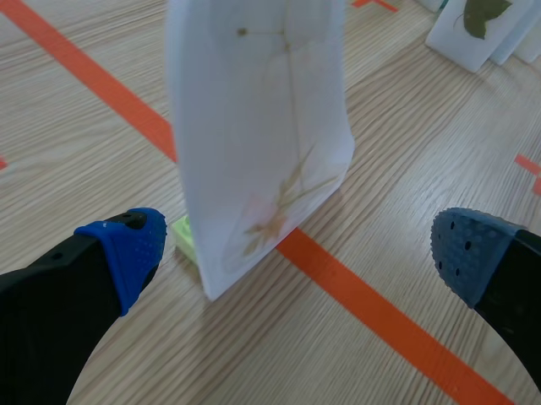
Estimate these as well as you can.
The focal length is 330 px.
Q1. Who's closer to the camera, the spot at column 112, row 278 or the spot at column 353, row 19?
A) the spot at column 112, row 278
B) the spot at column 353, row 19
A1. A) the spot at column 112, row 278

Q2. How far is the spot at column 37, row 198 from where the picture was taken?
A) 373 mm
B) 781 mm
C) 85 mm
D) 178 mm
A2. D) 178 mm

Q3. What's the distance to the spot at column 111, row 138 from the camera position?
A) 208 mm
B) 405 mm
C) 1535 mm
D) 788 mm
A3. A) 208 mm

